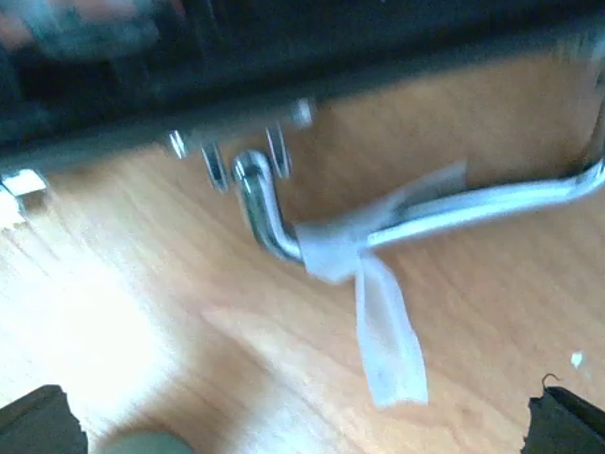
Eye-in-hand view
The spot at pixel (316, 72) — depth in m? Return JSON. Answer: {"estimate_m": 0.105}
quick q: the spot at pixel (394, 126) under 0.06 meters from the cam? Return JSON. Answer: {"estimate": false}
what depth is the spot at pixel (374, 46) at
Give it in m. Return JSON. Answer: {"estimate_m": 0.105}
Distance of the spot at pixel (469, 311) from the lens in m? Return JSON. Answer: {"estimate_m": 0.152}
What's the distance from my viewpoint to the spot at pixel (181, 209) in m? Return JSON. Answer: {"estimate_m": 0.143}
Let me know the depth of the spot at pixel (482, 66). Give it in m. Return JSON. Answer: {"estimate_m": 0.142}
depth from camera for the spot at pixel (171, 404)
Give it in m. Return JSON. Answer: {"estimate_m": 0.150}
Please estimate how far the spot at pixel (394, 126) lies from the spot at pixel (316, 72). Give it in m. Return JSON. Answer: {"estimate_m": 0.044}
